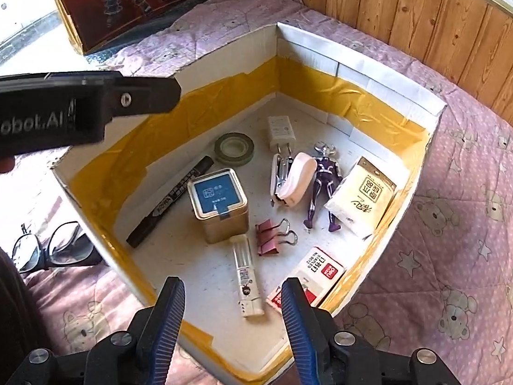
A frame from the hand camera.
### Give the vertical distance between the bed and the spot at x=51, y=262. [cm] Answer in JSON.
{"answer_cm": 1.6}

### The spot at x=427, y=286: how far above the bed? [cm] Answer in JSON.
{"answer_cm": 0.0}

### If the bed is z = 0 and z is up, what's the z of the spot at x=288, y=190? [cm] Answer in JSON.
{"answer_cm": 2.3}

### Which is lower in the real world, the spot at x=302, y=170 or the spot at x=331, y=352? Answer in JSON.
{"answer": "spot at x=302, y=170"}

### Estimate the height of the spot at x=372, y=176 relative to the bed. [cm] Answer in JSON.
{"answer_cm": 3.1}

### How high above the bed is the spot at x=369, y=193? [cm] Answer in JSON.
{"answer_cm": 3.1}

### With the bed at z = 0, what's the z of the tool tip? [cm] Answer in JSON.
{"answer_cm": 13.4}

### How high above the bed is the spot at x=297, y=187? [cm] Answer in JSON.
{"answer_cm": 2.6}

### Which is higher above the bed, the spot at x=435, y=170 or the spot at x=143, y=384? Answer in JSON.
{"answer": "spot at x=143, y=384"}

